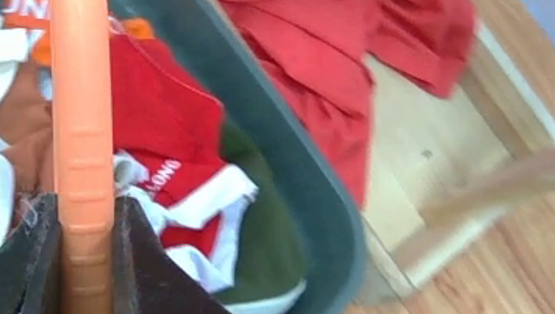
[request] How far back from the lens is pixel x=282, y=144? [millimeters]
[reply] 513
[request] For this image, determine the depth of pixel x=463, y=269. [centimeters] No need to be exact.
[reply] 62
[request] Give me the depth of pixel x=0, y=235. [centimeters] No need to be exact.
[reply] 34
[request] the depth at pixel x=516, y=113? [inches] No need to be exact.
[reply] 26
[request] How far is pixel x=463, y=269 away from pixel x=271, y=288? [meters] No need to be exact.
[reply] 0.23
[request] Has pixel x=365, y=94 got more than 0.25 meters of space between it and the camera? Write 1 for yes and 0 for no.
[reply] 1
